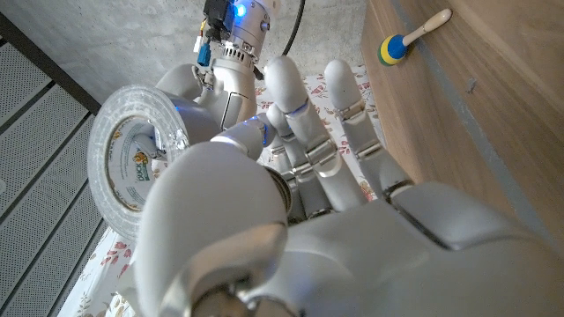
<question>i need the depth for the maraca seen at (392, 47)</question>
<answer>41.5 centimeters</answer>
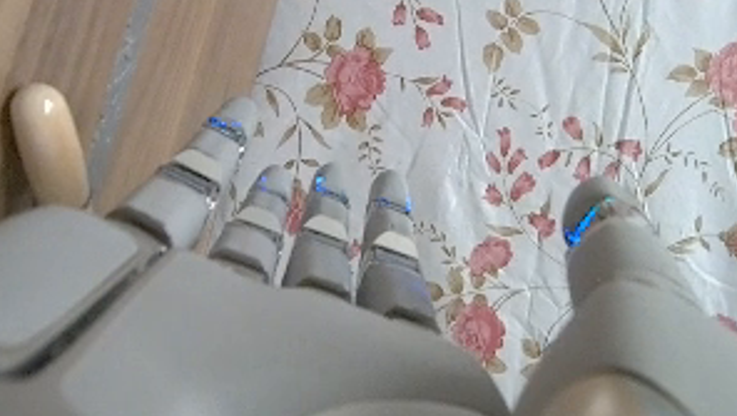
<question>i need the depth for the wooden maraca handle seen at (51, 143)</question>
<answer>16.9 centimeters</answer>
